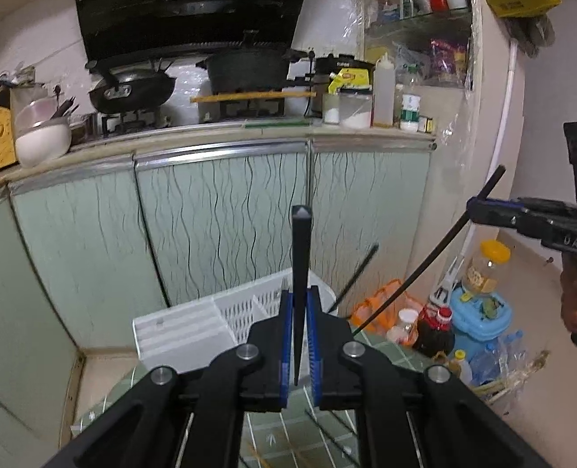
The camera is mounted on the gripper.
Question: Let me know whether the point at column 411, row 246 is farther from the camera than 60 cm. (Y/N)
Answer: Y.

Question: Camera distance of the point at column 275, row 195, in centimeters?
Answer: About 72.2 cm.

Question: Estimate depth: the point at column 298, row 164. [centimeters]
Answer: Approximately 69.8 cm.

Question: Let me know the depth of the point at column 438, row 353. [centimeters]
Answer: Estimated at 67.7 cm.

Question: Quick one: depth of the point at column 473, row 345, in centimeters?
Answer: Depth: 71.6 cm.

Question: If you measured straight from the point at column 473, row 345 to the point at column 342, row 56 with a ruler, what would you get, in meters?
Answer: approx 1.176 m

